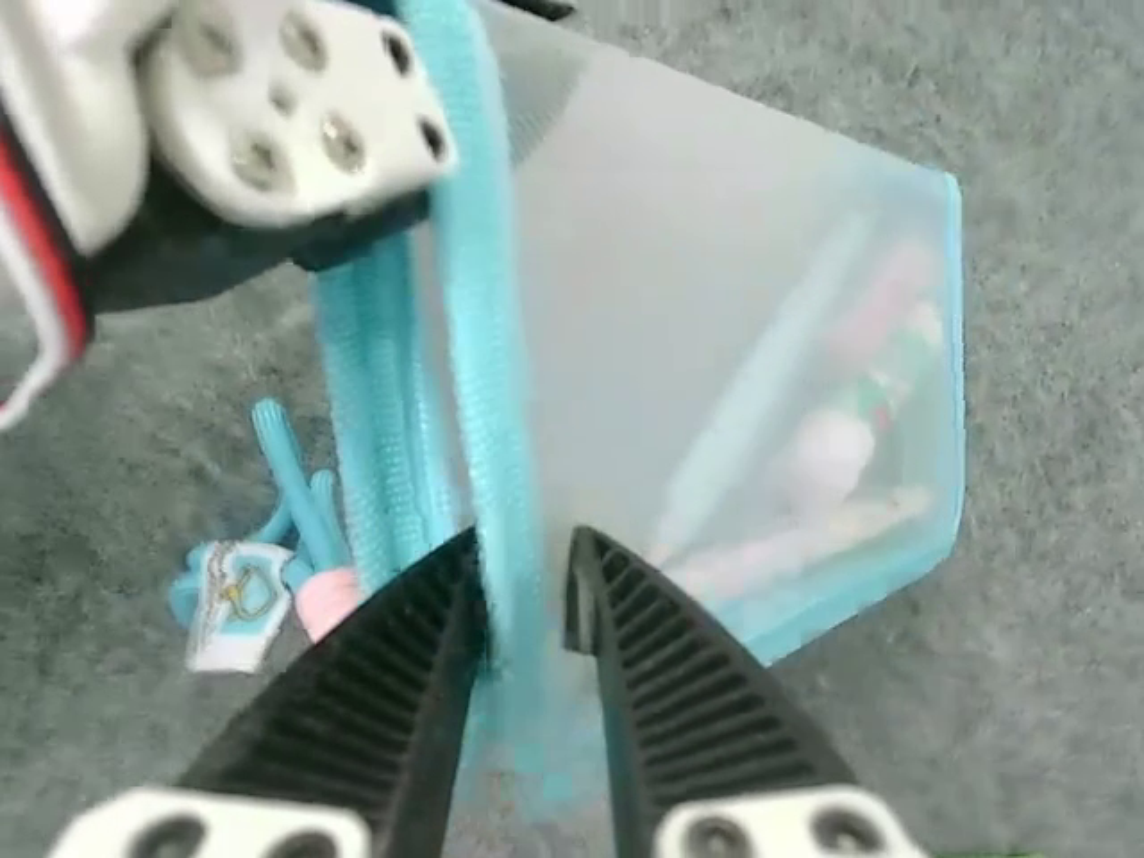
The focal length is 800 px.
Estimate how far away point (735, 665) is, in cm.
9.8
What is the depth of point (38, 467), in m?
0.212
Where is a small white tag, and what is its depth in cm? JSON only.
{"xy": [243, 597], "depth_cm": 22.1}
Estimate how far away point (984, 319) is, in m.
0.278
